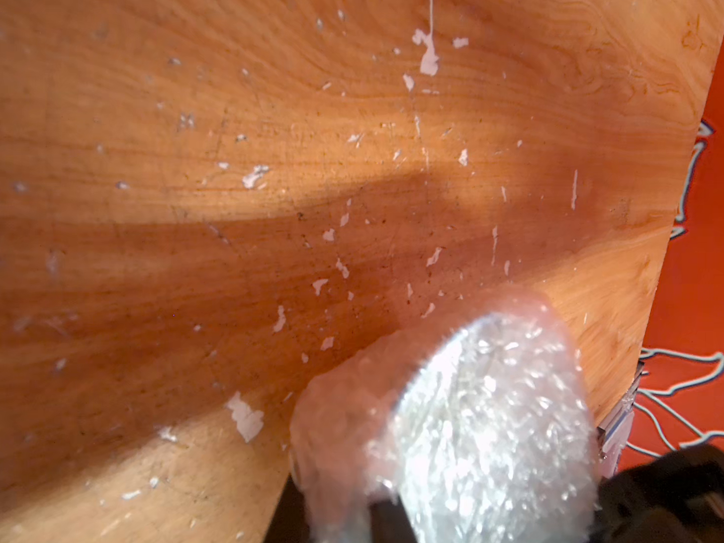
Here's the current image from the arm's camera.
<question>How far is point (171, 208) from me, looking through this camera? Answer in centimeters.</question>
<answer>8.3 cm</answer>
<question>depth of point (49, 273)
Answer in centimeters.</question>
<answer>6.9 cm</answer>
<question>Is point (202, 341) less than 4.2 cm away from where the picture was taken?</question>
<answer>no</answer>
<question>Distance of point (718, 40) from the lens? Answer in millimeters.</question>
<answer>443 mm</answer>
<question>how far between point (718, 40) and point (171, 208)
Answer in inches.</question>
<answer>25.5 in</answer>
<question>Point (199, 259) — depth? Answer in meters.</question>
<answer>0.091 m</answer>
